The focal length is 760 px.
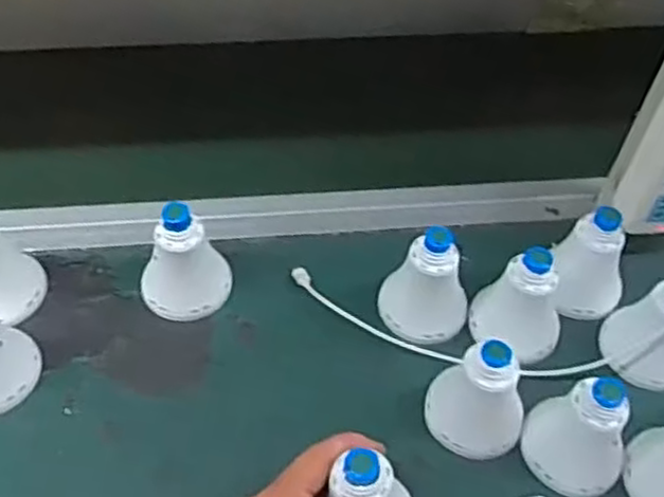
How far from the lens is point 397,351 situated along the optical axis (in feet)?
1.81

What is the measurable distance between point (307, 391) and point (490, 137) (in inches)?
13.08

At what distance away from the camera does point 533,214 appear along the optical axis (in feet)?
2.09

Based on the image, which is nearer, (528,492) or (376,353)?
(528,492)

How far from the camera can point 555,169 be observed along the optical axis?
2.264 feet

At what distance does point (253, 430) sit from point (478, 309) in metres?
0.18

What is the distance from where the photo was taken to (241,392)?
20.82 inches

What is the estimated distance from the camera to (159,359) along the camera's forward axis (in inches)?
21.05

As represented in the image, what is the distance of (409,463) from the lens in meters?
0.51

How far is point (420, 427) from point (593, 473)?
0.11m

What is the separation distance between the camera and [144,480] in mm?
487

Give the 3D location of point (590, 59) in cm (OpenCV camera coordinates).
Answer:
(27.9, -20.4, 80.3)

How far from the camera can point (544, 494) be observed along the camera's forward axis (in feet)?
1.64

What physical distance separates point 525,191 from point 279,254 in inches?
9.05

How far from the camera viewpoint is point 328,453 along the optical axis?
1.383 ft

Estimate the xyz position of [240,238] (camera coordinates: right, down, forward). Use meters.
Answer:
(-0.072, -0.008, 0.596)

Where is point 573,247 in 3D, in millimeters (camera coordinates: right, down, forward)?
(175, -1, 549)

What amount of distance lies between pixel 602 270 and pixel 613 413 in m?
0.13

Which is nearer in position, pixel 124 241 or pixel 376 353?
pixel 376 353

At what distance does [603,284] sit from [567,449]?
137 millimetres

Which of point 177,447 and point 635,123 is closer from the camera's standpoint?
point 177,447

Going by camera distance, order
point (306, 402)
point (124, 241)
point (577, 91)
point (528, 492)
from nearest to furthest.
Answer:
point (528, 492)
point (306, 402)
point (124, 241)
point (577, 91)

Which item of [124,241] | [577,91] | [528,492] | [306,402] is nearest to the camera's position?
[528,492]
